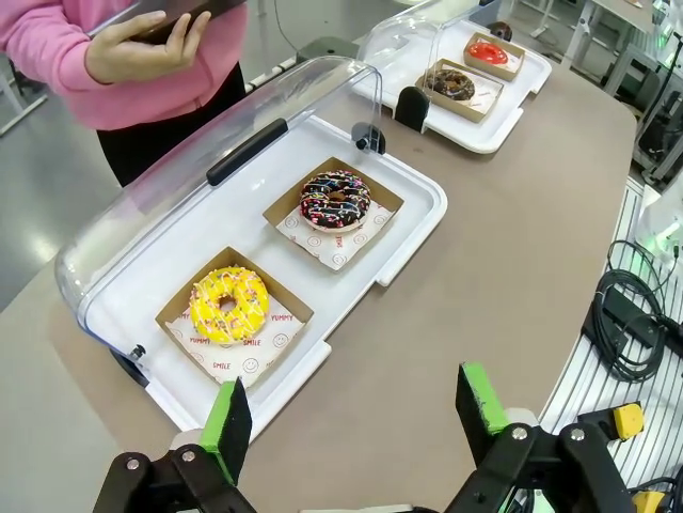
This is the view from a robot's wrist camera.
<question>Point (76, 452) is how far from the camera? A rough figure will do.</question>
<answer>about 0.36 metres</answer>
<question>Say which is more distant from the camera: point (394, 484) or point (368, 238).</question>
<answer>point (368, 238)</answer>
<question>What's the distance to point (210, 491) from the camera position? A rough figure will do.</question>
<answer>about 0.08 metres</answer>
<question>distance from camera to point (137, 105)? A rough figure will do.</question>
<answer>about 0.58 metres</answer>
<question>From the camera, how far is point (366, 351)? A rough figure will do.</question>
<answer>about 0.44 metres</answer>
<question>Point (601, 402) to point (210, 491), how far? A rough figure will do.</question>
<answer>about 0.71 metres</answer>
